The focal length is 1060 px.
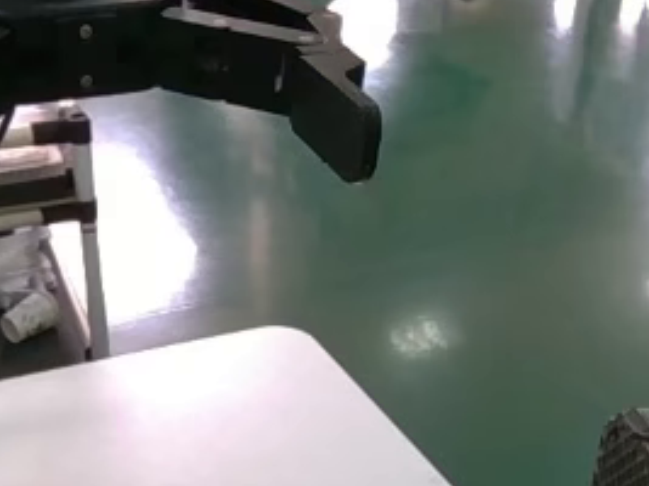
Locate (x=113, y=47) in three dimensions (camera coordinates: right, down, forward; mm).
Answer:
(-68, -62, 341)

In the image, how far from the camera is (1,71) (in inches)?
12.72

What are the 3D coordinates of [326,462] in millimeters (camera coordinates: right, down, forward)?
(1, 213, 1019)

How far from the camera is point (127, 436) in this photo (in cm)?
104.7

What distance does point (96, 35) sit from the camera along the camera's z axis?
33.6 centimetres

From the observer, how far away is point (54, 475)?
38.85 inches

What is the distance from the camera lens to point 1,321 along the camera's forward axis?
5.884 ft

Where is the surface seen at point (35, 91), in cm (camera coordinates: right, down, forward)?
(-9.3, -4.9, 33.9)

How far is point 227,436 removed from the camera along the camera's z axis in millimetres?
1053

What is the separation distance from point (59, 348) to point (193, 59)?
4.927ft

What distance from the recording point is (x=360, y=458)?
3.370 ft

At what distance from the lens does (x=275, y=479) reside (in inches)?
39.15

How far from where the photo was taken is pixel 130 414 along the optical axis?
108.4 cm
